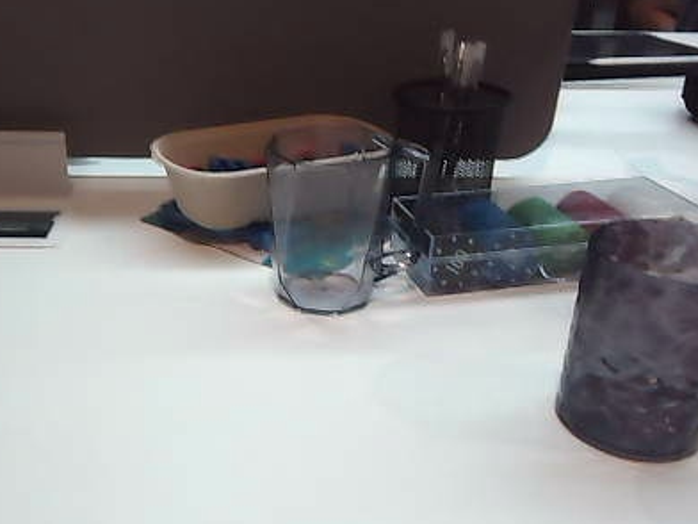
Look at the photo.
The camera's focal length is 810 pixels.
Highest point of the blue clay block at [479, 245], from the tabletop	40 millimeters
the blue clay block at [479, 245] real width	68 millimeters
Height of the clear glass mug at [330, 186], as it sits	101 millimeters
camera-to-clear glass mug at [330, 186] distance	468 millimeters
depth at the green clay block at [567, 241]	548 millimeters
